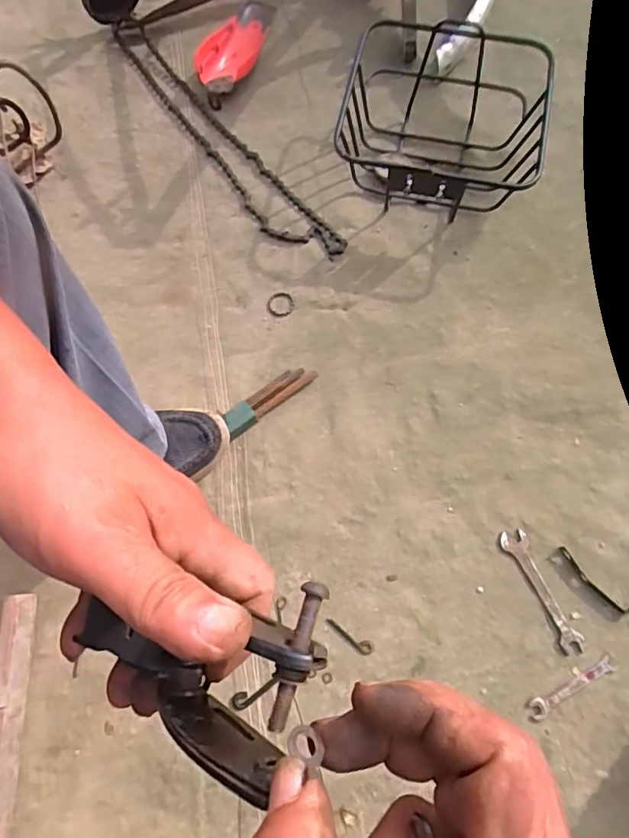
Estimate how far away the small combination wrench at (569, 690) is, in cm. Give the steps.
Edges: (528, 715), (612, 658)
Real size across the view: about 11.5 cm
Apparent size = sqrt((612 - 528)^2 + (715 - 658)^2) = 102 px
Focal length: about 520 px
Distance = focal length * real size / apparent size = 520 * 11.5 / 102 = 58.6 cm
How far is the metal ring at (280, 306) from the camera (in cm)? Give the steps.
Edges: (266, 305), (295, 305)
Real size across the view: about 4.1 cm
Apparent size = 295 - 266 = 29 px
Distance = focal length * real size / apparent size = 520 * 4.1 / 29 = 73.5 cm
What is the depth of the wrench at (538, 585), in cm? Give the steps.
Edges: (507, 531), (576, 655)
Real size across the view: about 17.0 cm
Apparent size = sqrt((576 - 507)^2 + (655 - 531)^2) = 142 px
Distance = focal length * real size / apparent size = 520 * 17.0 / 142 = 62.3 cm
